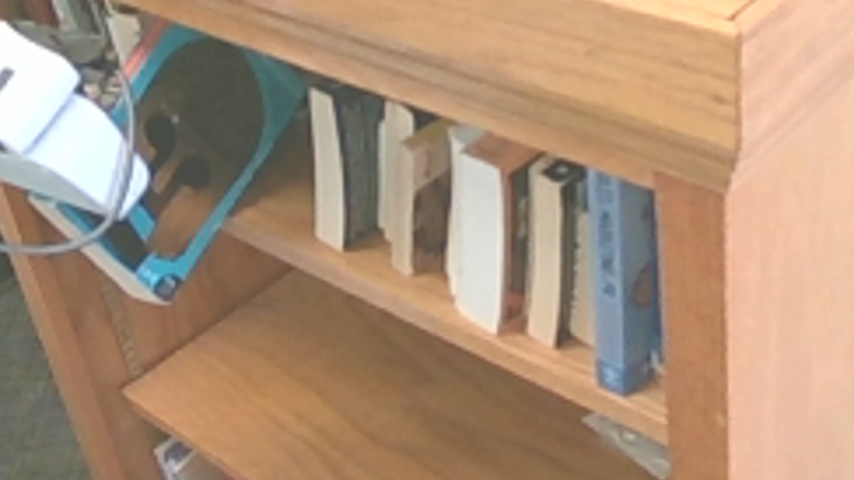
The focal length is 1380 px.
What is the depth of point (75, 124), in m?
0.819
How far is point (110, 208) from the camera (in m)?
0.838
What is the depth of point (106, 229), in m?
0.938
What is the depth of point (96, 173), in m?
0.826
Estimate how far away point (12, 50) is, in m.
0.826
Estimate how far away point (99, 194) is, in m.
0.830
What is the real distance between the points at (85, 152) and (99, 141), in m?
0.011
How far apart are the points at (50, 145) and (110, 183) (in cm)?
4.4
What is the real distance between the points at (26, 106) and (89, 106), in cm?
3.9
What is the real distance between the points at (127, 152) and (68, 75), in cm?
6.1
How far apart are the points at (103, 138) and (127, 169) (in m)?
0.027
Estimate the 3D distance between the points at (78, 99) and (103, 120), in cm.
1.9
